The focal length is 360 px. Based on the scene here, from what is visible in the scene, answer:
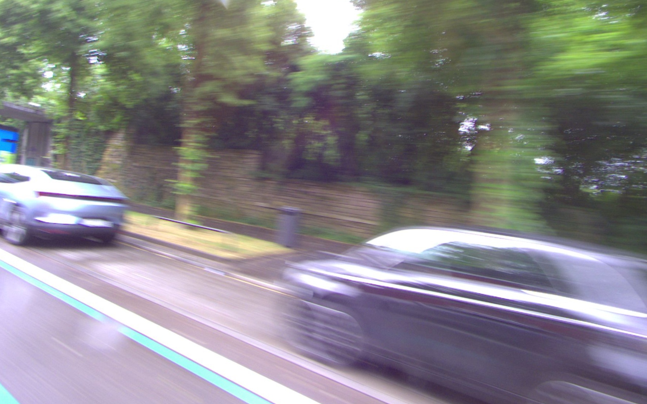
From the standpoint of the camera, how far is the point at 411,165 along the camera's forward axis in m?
13.5

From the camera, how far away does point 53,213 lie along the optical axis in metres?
6.85

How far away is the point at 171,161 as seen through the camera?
756 inches

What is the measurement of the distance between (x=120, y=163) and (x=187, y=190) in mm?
14440

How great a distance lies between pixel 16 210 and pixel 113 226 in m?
1.64

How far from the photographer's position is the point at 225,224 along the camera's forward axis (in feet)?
45.9

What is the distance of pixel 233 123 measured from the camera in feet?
62.5

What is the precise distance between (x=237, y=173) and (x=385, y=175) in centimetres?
682

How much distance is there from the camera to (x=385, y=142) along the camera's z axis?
13925 mm

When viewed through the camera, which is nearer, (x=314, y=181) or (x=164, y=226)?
(x=164, y=226)

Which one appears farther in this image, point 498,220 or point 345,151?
point 345,151

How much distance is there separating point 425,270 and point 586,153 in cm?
811

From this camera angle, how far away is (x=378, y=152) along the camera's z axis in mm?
14279

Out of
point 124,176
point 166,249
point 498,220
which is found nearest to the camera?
point 498,220

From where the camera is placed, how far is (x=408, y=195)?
39.9ft

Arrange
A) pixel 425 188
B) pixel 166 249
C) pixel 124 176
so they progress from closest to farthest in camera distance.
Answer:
1. pixel 166 249
2. pixel 425 188
3. pixel 124 176

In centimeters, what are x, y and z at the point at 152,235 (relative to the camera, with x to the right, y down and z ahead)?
(-440, 82, 930)

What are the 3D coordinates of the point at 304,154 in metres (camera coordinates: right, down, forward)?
(-0.83, -1.99, 15.64)

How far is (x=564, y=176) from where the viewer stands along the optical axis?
10.7 meters

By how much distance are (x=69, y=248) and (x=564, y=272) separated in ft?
27.7

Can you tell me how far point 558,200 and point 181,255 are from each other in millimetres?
10847

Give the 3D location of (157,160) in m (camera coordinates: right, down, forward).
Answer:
(-9.12, -2.18, 19.91)
